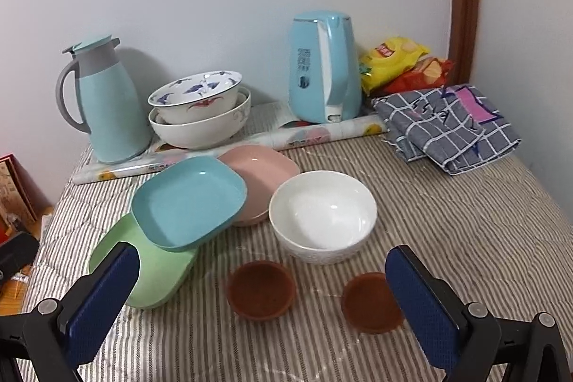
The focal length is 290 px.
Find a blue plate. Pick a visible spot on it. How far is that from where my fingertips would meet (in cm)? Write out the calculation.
Where the fingertips would meet: pixel (265, 241), depth ~ 12.9 cm
Blue plate: pixel (192, 199), depth ~ 38.9 cm
Forward = object depth - fingertip depth = 38.9 - 12.9 = 26.0 cm
Right of the fingertips ~ -9.8 cm
Down from the fingertips ~ 1.5 cm
Distance = sqrt(forward**2 + right**2 + down**2) = sqrt(26.0**2 + (-9.8)**2 + 1.5**2) = 27.8 cm
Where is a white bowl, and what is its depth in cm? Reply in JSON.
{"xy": [323, 214], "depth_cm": 36.2}
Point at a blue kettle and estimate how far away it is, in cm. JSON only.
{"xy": [116, 124], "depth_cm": 49.3}
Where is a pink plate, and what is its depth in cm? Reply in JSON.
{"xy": [263, 167], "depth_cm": 46.7}
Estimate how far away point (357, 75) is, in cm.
51.6
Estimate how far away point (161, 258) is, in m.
0.347
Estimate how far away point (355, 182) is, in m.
0.347
